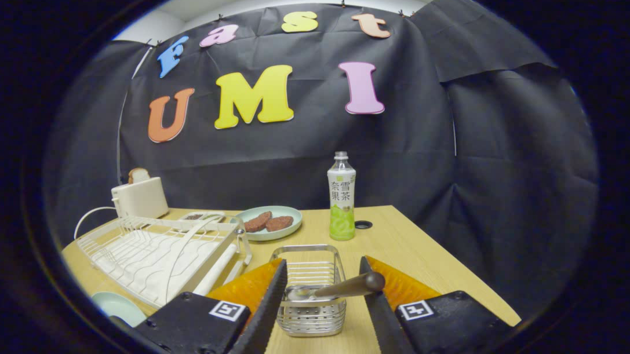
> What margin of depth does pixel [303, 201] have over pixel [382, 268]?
603 mm
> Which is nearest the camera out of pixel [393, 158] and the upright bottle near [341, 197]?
The upright bottle near [341, 197]
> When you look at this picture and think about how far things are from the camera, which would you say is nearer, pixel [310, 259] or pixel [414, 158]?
Pixel [310, 259]
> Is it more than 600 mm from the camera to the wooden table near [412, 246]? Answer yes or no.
No
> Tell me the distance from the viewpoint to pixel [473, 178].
546 mm
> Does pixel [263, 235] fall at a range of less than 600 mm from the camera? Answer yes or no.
Yes
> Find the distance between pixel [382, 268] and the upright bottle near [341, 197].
258 mm
